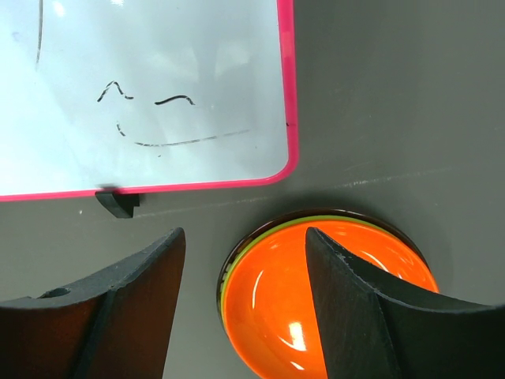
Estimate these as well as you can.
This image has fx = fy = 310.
Imagine the robot picked up the whiteboard at (158,79) and placed it at the orange plate at (284,300). Would it have moved the object closer to the camera or farther from the camera? Answer: farther
Going sideways, which direction moves the gripper toward the whiteboard at (158,79): right or left? Answer: left
In the photo, is the whiteboard at (158,79) right or left of the orange plate at (284,300)? Answer: left
Toward the orange plate at (284,300) in the image: is the whiteboard at (158,79) moved up or down? Answer: down
